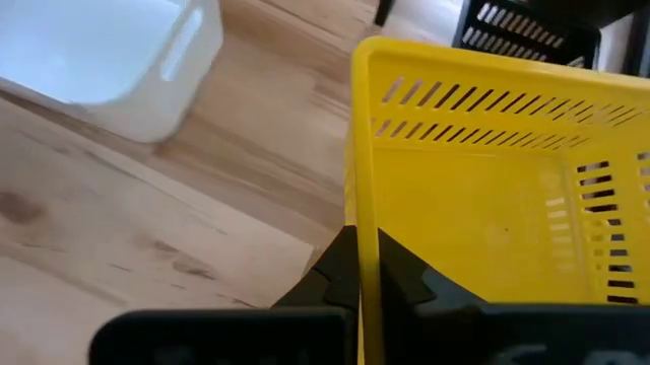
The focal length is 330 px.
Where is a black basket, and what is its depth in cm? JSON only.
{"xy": [506, 28], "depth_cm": 28.5}
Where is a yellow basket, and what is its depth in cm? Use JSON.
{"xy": [498, 155], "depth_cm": 19.2}
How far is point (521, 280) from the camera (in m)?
0.18
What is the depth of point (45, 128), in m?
0.25
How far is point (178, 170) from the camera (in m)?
0.25
